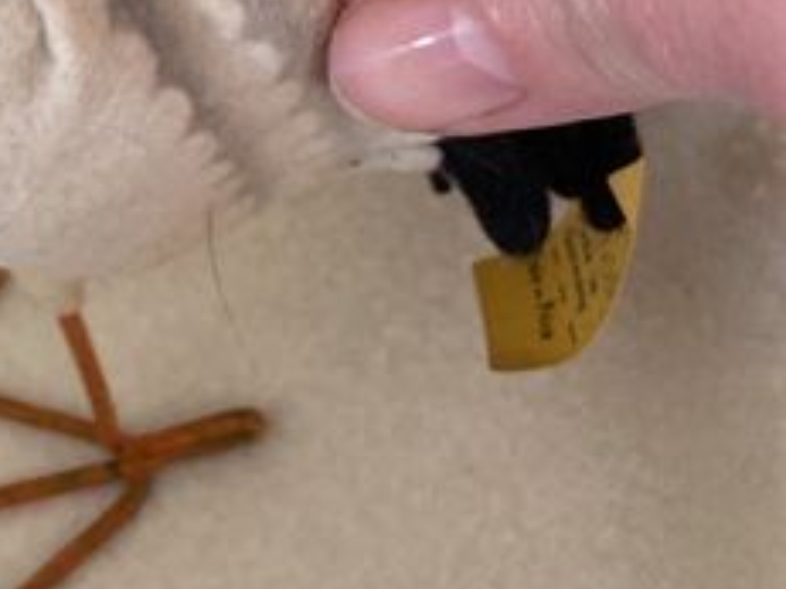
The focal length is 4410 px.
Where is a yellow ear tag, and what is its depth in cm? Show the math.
Location: (559, 284)
Edges: (491, 362), (644, 161)
Span in the image = √((644 - 491)² + (362 - 161)²) = 253 px
True span ≈ 2.1 cm
Distance from the camera = focal length · true span / span in the image = 4410 · 2.1 / 253 = 36.6 cm
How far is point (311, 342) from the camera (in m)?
0.41
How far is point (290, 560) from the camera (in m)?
0.41
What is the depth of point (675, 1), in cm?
33.0
